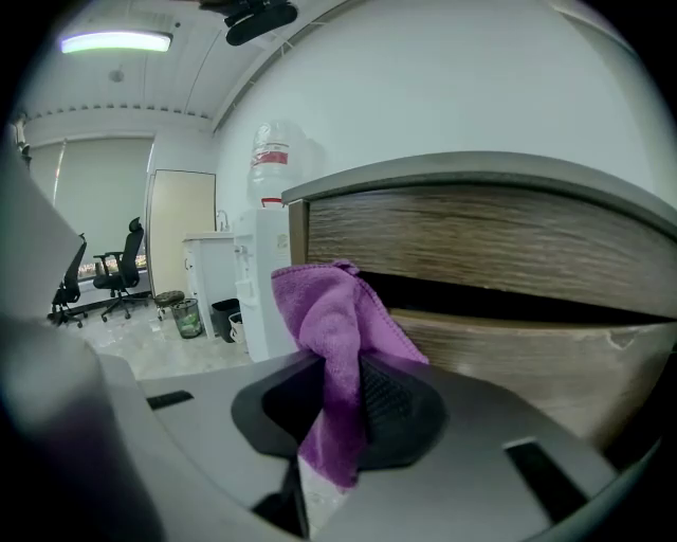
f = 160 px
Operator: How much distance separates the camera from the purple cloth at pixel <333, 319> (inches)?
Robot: 3.9 inches.
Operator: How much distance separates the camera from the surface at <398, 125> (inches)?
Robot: 18.2 inches.
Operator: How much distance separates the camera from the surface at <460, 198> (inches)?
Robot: 2.5 inches.
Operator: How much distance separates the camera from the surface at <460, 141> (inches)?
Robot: 14.1 inches.
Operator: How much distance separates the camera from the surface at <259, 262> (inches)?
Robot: 23.7 inches.
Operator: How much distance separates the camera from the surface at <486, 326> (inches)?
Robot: 2.5 inches.
